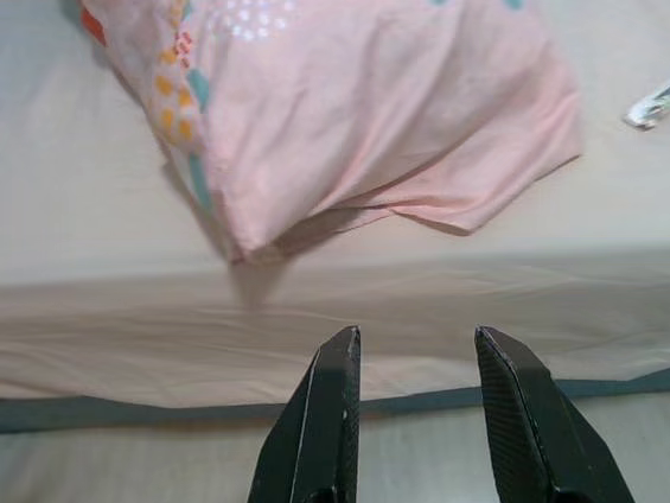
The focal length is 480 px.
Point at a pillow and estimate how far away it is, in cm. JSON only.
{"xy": [336, 115], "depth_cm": 33.8}
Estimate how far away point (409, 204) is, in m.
0.424
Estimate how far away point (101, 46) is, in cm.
57.2
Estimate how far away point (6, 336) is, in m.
0.454
